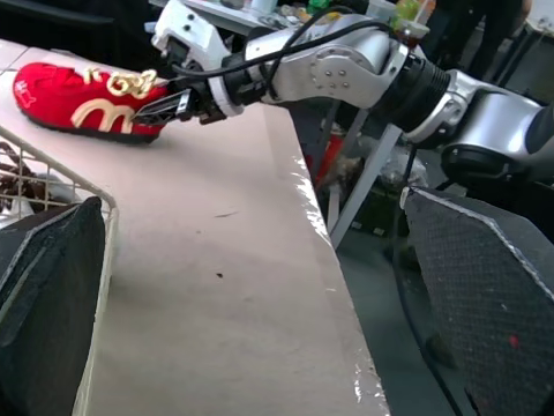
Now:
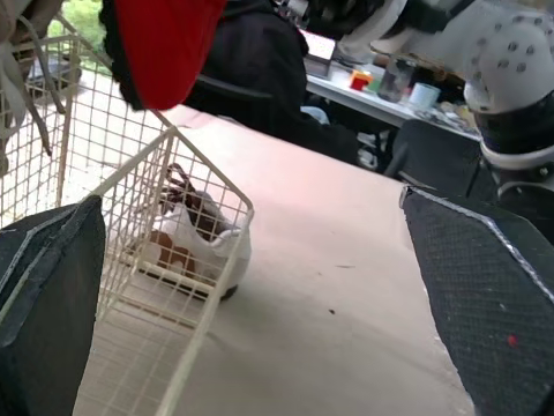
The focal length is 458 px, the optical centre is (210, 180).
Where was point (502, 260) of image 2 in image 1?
on the gripper
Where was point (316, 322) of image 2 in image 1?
[206, 294]
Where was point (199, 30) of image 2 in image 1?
moved
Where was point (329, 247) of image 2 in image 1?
[203, 196]
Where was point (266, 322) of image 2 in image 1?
[151, 312]
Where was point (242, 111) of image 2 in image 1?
[80, 40]
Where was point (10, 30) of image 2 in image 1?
out of view
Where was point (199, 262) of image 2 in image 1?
hidden
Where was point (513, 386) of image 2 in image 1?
on the gripper
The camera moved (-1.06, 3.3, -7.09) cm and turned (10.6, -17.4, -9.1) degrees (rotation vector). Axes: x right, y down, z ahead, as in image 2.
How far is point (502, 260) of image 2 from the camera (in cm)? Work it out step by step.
In image 1: it moves with the camera, so can't triangulate
Estimated depth ≈ 6.8 cm
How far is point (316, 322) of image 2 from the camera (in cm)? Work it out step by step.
In image 1: (206, 294)
Lens distortion: small
With the camera's turn undone = (206, 294) rotated by (-10.6, 17.4, 9.1) degrees = (326, 406)
Shift in y = 406 − 322 = 84 px
Pixels from centre = 406 − 180 = 226 px
Depth = (focal length × move down − pixels from centre × move ahead) ÷ shift = (458 × 3.3 − 226 × (-7.09)) ÷ 84 = (1511.4 − (-1602.34)) ÷ 84 = 3113.74 ÷ 84 = 37.1 cm
